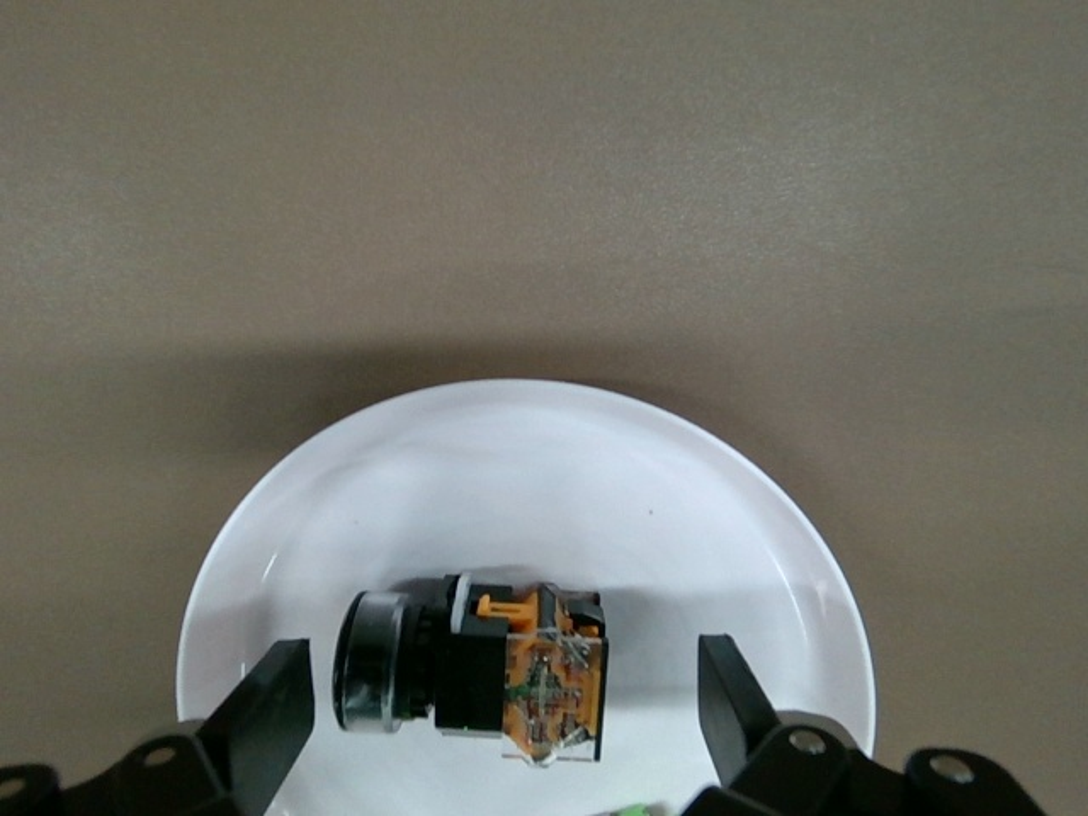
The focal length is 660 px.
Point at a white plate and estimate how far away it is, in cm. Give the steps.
Pixel: (515, 480)
Edge pixels: (191, 598), (852, 598)
Apparent size = 852 − 191 = 661 px
Real size ≈ 17.1 cm
Distance from the camera = focal length × real size / apparent size = 660 × 17.1 / 661 = 17.1 cm
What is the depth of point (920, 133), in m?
0.164
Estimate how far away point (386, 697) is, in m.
0.159
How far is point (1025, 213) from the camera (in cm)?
16.6
